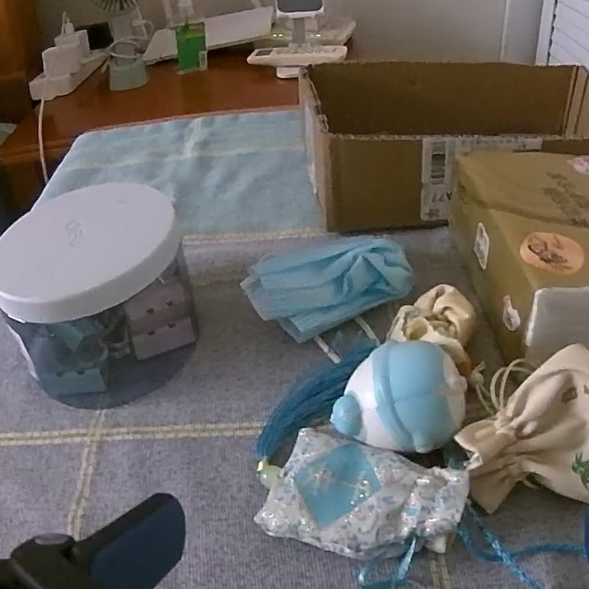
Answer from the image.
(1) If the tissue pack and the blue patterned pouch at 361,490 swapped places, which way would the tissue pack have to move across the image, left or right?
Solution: left
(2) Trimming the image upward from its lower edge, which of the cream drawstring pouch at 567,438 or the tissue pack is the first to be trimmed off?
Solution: the cream drawstring pouch
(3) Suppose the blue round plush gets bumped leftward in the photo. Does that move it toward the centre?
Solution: yes
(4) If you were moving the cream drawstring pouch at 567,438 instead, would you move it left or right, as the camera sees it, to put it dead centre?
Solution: left
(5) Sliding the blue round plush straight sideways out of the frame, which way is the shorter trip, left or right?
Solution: right
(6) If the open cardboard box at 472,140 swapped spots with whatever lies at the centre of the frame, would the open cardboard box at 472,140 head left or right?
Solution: left
